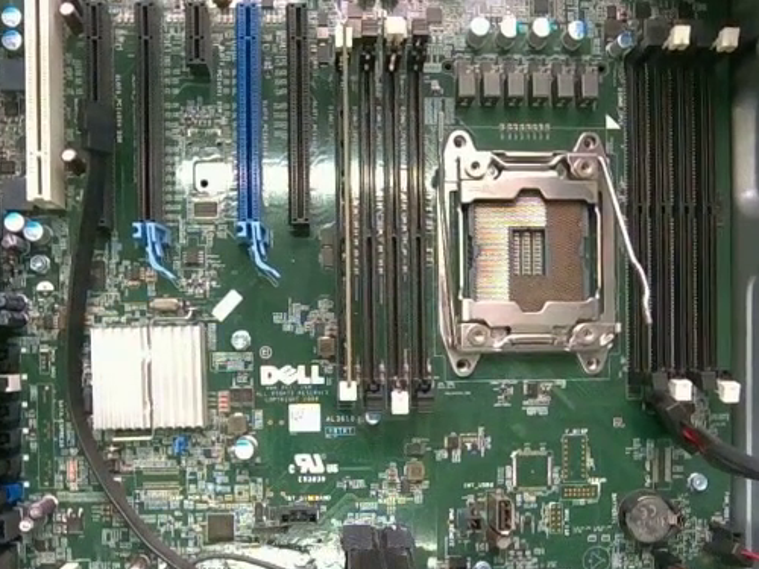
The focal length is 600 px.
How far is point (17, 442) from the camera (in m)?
0.243
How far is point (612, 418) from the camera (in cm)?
25.6
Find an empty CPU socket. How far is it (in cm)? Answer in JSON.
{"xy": [529, 249], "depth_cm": 25.2}
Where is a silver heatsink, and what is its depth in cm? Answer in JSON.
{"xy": [151, 377], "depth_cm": 24.0}
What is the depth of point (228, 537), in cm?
24.9
